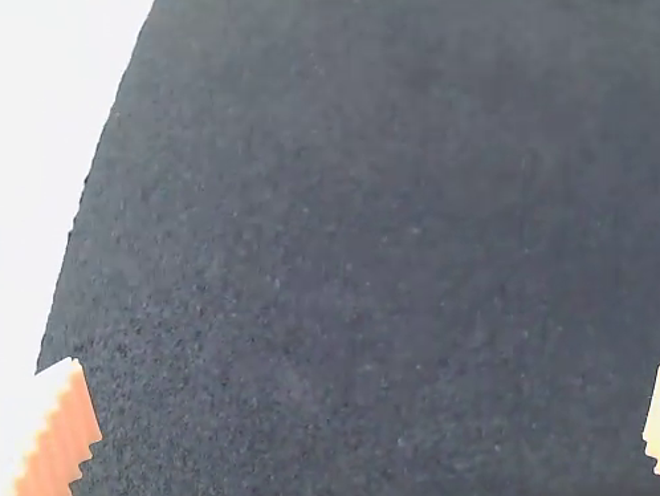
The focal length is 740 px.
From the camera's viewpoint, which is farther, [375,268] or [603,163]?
[603,163]

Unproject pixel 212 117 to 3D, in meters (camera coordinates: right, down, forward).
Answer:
(-0.069, -0.077, 0.420)

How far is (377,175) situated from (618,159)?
14.4 cm

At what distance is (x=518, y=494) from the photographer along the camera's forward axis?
28.2cm

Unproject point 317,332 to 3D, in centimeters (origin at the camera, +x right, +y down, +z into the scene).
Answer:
(-0.6, 3.8, 33.1)

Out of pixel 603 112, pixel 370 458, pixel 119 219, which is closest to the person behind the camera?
pixel 370 458

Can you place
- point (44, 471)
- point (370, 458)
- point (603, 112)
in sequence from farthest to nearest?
point (603, 112)
point (370, 458)
point (44, 471)

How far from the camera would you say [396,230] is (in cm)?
36.7

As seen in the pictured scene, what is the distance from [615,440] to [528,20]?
12.28 inches

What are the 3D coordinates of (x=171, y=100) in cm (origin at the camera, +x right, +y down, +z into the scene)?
(-9.8, -9.1, 43.2)

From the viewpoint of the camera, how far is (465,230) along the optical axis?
36.6cm

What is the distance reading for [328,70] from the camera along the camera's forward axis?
44.5 centimetres

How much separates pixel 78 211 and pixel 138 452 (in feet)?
0.48

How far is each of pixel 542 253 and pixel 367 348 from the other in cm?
10.4

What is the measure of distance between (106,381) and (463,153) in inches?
8.90

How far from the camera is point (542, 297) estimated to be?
34.1cm

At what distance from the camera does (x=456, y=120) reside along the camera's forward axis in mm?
417

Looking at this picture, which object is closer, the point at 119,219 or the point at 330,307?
the point at 330,307

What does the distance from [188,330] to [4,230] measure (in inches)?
5.62

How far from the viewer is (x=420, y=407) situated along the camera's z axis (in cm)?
30.8

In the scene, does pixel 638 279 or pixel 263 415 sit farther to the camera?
pixel 638 279

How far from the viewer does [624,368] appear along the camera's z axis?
316 millimetres

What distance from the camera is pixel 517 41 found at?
1.531ft
